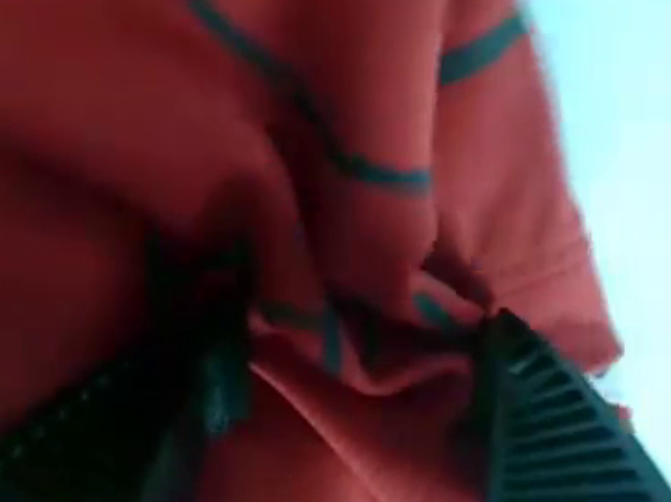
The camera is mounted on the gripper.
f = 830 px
What's nearer the camera in this picture, the point at [471, 291] or the point at [405, 32]? the point at [405, 32]
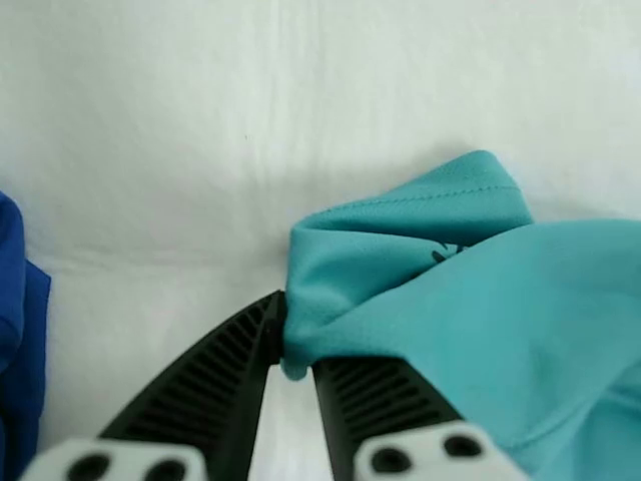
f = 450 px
What's nearer the camera in this picture, the point at [7, 250] or the point at [182, 460]? the point at [182, 460]
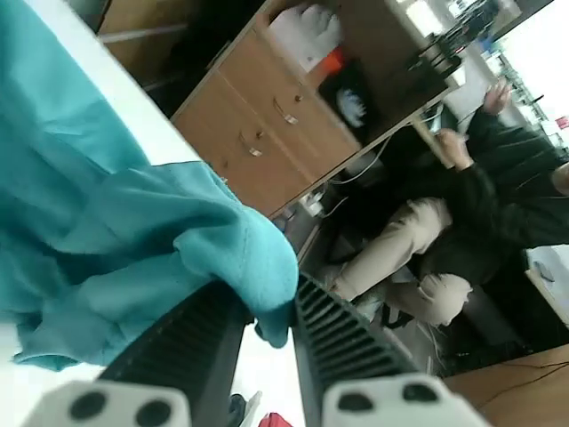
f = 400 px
What's nearer the camera in this picture, the point at [44, 374] or the point at [291, 224]? the point at [44, 374]
